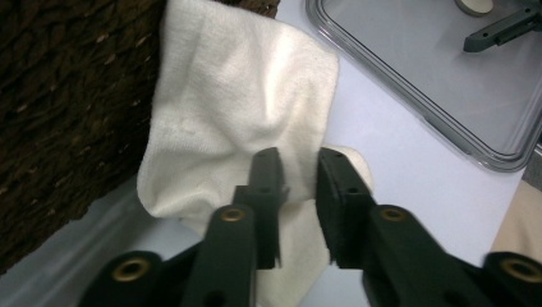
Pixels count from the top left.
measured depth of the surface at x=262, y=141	9.7cm.
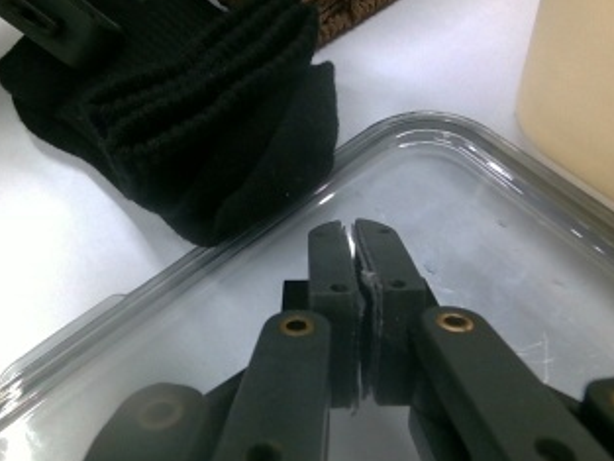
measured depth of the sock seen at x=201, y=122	12.4cm.
